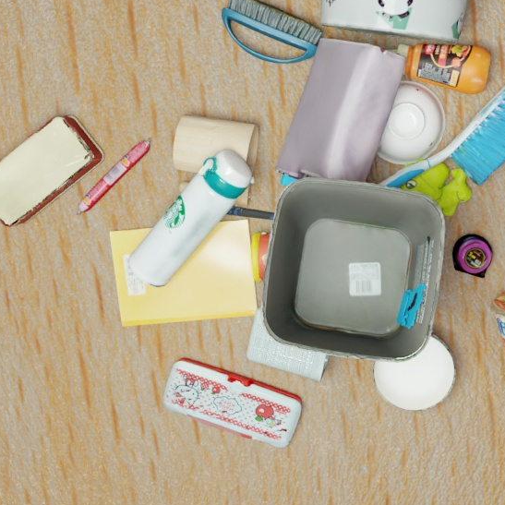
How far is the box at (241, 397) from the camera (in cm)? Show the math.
Edges: (167, 379), (298, 424)
Actual size ≈ 20.4 cm
Size in the image = √((298 - 167)² + (424 - 379)²) = 139 px
Focal length ≈ 850 px
Depth = focal length × actual size / size in the image = 850 × 20.4 / 139 = 124.7 cm
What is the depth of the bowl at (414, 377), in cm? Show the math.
Edges: (378, 391), (452, 356)
Actual size ≈ 11.8 cm
Size in the image = √((452 - 378)² + (391 - 356)²) = 82 px
Depth = focal length × actual size / size in the image = 850 × 11.8 / 82 = 122.3 cm
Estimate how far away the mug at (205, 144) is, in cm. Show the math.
Edges: (237, 121), (237, 204)
Actual size ≈ 11.8 cm
Size in the image = 204 - 121 = 83 px
Depth = focal length × actual size / size in the image = 850 × 11.8 / 83 = 120.8 cm
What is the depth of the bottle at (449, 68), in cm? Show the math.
Edges: (396, 51), (491, 56)
Actual size ≈ 13.1 cm
Size in the image = √((491 - 396)² + (56 - 51)²) = 95 px
Depth = focal length × actual size / size in the image = 850 × 13.1 / 95 = 117.2 cm
